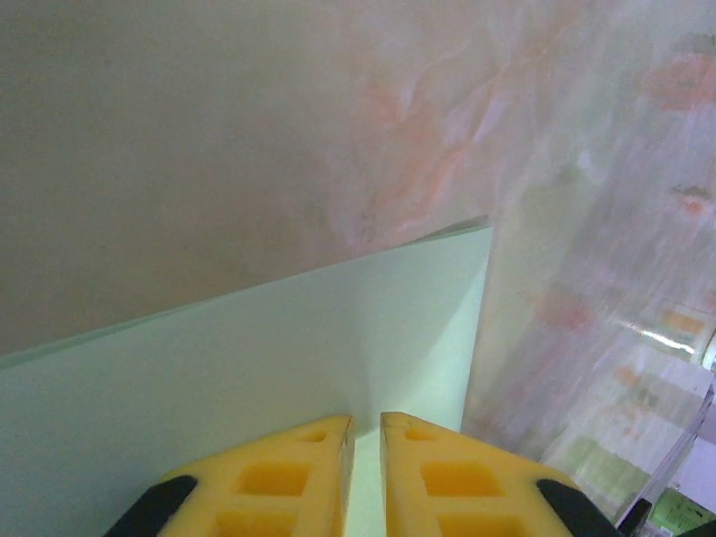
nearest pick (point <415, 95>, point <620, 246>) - point <415, 95>
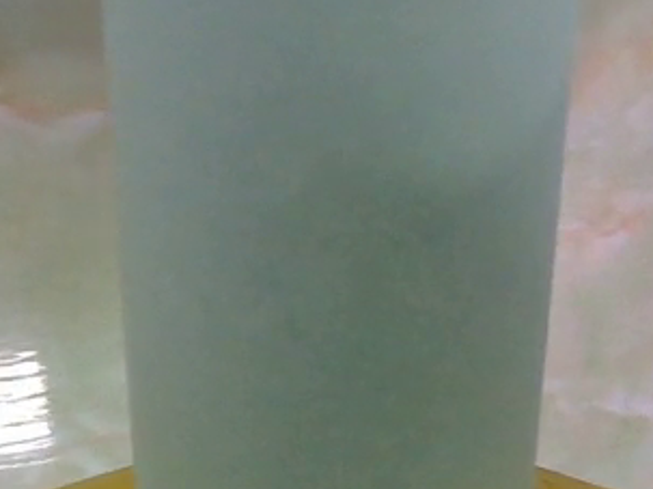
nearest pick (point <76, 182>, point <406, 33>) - point <406, 33>
